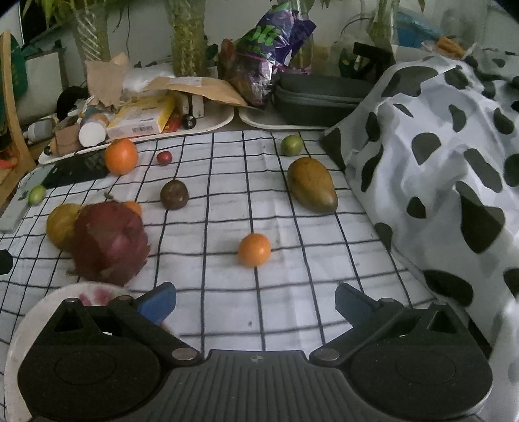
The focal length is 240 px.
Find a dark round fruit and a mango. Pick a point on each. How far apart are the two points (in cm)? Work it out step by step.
Dark round fruit: pixel (174, 194), depth ≈ 25.3 cm
Mango: pixel (312, 185), depth ≈ 24.6 cm
Offset in the image plane ≈ 14.7 cm
Depth offset = 25.3 - 24.6 = 0.7 cm
Straight-line distance = sqrt(offset in the image plane^2 + depth offset^2) = sqrt(14.7^2 + 0.7^2) = 14.7 cm
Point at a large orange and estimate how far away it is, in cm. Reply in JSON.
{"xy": [121, 156], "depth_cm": 28.2}
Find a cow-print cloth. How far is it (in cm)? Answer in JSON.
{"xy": [438, 162], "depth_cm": 22.2}
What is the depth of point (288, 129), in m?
0.35
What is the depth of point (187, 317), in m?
0.18
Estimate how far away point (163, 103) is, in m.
0.38
